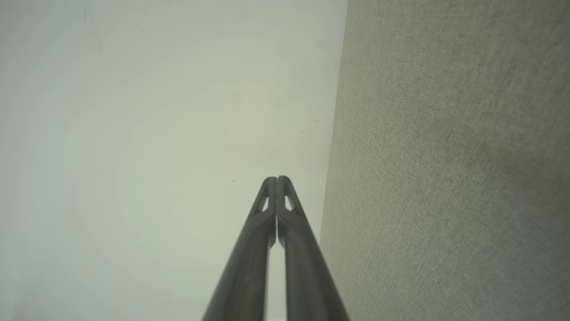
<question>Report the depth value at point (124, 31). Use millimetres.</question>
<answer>318 millimetres.</answer>
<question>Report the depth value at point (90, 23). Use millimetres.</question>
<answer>313 millimetres.</answer>
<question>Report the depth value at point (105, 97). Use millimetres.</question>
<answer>331 millimetres.</answer>
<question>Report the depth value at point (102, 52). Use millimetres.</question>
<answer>321 millimetres.</answer>
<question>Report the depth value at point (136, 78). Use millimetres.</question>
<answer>331 millimetres.</answer>
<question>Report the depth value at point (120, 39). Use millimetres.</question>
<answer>321 millimetres.</answer>
